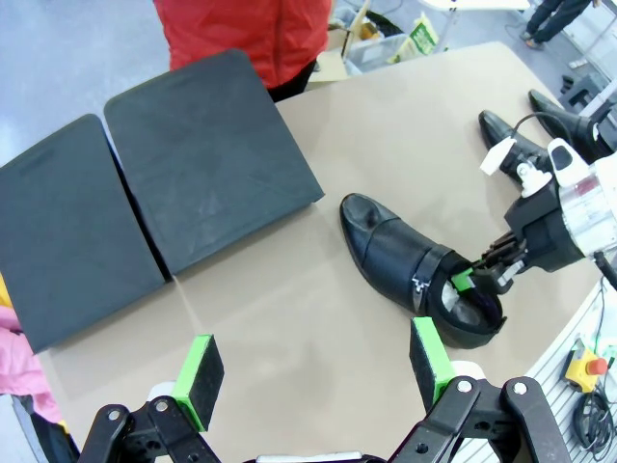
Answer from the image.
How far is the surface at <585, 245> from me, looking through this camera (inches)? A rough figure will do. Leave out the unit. 10
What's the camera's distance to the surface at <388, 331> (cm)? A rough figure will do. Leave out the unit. 45
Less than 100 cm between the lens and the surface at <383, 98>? Yes
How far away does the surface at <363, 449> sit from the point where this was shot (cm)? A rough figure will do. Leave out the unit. 40
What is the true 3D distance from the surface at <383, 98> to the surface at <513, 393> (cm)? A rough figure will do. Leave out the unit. 60
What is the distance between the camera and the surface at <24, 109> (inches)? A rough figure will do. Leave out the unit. 60
